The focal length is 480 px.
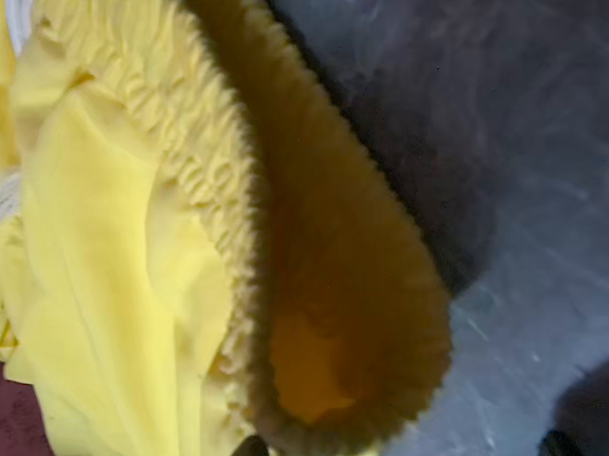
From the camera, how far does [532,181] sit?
0.074 metres

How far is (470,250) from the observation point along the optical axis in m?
0.090

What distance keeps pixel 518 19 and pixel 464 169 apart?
0.027 metres

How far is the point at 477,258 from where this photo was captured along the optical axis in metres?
0.090

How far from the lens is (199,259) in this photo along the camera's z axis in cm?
14.6

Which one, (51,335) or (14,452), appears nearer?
(51,335)

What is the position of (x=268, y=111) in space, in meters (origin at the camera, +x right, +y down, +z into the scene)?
(-0.007, -0.024, 0.107)

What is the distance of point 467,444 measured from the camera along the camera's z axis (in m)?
0.114

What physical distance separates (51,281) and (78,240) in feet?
0.206

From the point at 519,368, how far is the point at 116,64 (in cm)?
12.2

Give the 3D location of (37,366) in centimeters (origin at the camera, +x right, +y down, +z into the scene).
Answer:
(-14.6, 7.1, 31.6)

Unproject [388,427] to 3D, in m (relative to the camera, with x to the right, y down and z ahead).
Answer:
(0.017, 0.035, 0.093)

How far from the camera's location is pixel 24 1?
18.4 centimetres

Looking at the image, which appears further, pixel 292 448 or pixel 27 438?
pixel 27 438

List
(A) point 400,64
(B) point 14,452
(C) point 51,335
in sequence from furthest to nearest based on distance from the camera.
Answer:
1. (B) point 14,452
2. (C) point 51,335
3. (A) point 400,64

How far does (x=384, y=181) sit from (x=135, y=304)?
0.464ft

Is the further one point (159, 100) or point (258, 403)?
point (159, 100)

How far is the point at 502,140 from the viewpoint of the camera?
2.97 inches

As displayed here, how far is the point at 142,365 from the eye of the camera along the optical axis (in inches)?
8.83

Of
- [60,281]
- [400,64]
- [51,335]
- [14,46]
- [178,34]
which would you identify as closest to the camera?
[400,64]

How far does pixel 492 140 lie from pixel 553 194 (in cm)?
1.3

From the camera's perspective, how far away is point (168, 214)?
14.6cm

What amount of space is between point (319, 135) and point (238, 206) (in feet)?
0.074
